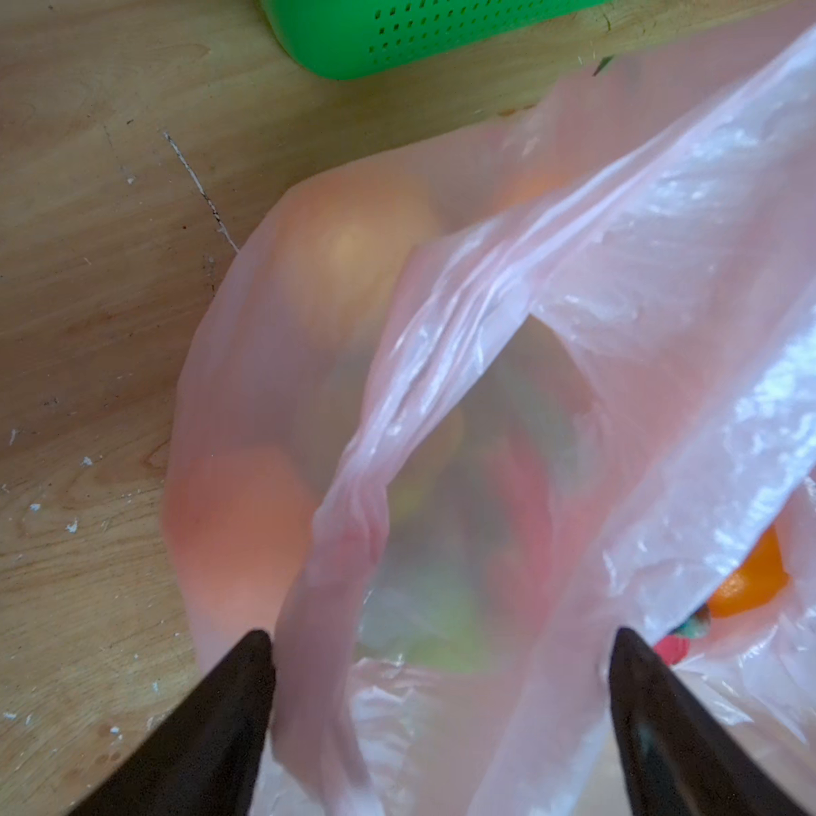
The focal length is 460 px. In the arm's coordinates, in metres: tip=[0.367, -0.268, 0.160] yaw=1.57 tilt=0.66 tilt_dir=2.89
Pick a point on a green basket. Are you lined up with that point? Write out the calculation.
Green basket: at (349, 38)
Going straight down, the gripper lands at: (379, 550)
Offset right in the picture ≈ -0.022 m
Offset up in the picture ≈ 0.226 m
Picture right, in the arm's axes = (cos(yaw), sin(yaw)) = (cos(1.57), sin(1.57)) = (0.001, 1.000)
Picture up, in the arm's axes = (-sin(yaw), cos(yaw)) = (-1.000, 0.001)
Move = offset right × picture right + offset up × picture up = -0.022 × (0.001, 1.000) + 0.226 × (-1.000, 0.001) = (-0.226, -0.022) m
Target = tip + move = (0.367, -0.268) + (-0.226, -0.022) = (0.141, -0.290) m
Length of the move = √((-0.226)² + (-0.022)²) = 0.227 m
Lined up (within 0.02 m)? 0.227 ≥ 0.02, so no
